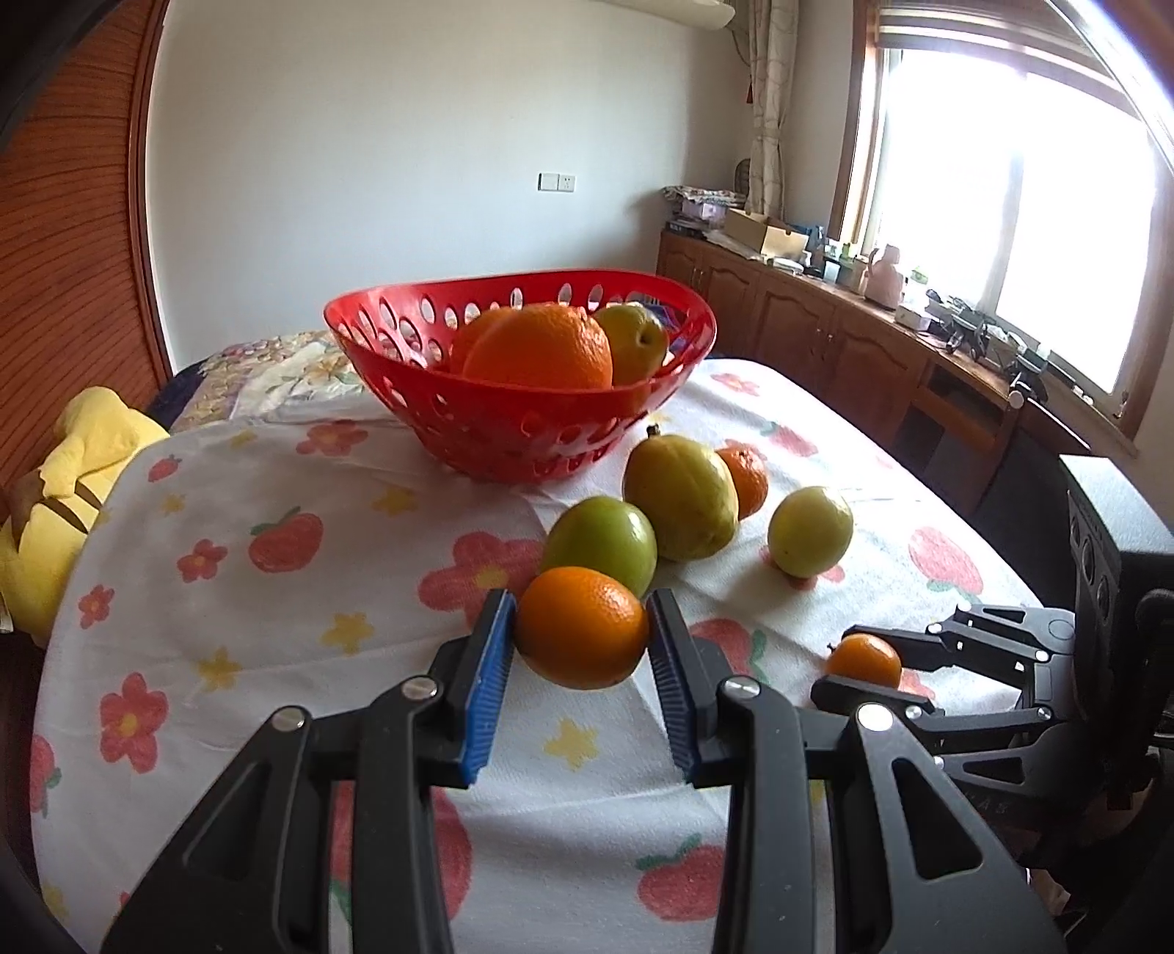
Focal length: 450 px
Determine whether the small orange at [580, 630] is narrower than 0.05 m.
Answer: Yes
Which has the lower depth value, the small orange at [580, 630] or the yellow-green fruit at [674, 478]?
Answer: small orange
I'd like the distance from the camera to the white cloth at [221, 614]. (in meters) Just the number.
Answer: 0.166
